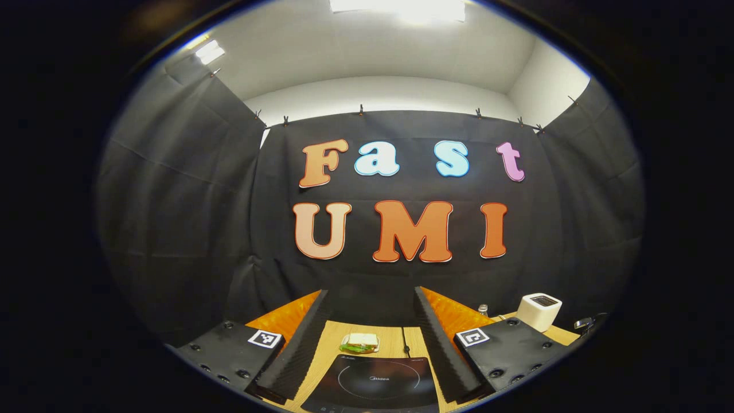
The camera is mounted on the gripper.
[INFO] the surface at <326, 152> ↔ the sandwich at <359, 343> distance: 95.0 centimetres.
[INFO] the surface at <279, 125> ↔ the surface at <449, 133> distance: 102.6 centimetres.
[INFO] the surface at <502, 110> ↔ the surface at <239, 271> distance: 286.3 centimetres.
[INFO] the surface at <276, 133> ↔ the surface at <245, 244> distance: 77.1 centimetres.
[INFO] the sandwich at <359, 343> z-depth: 42.5 centimetres.
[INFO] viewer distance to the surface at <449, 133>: 78.6 centimetres.
